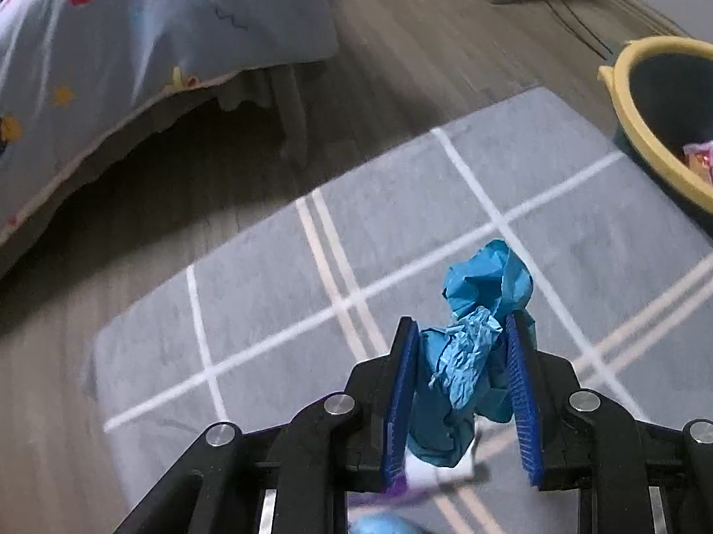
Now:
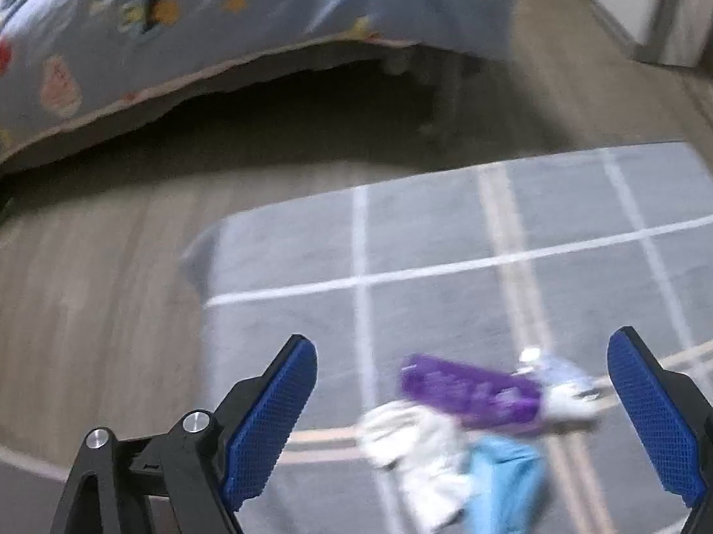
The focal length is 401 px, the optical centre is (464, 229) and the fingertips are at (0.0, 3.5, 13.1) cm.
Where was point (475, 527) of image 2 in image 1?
out of view
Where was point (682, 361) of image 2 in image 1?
[582, 369]
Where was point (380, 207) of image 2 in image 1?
[210, 284]
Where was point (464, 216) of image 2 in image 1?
[291, 266]
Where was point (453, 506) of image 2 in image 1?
out of view
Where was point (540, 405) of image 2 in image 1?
[407, 473]
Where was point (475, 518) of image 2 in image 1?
out of view
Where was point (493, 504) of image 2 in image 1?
out of view
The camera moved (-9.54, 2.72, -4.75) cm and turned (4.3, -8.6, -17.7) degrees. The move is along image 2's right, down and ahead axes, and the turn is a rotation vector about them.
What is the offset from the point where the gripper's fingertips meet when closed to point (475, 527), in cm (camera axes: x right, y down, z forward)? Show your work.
Same point in image 1: out of view, so can't triangulate
Depth by eye ≈ 18.0 cm
Right of the camera ≈ 0.6 cm
Down from the camera ≈ 16.8 cm
Offset = (right, down, depth) − fingertips = (0.6, 16.8, 18.0) − (0.0, 3.5, 13.1) = (0.6, 13.3, 4.9) cm
Between the fingers? no
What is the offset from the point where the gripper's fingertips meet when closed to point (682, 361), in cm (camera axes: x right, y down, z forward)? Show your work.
Same point in image 1: (582, 369)
Lens distortion: too large to triangulate
Depth by eye ≈ 26.6 cm
Right of the camera ≈ 17.0 cm
Down from the camera ≈ 10.3 cm
Offset = (right, down, depth) − fingertips = (17.0, 10.3, 26.6) − (0.0, 3.5, 13.1) = (17.0, 6.8, 13.5) cm
Between the fingers? no
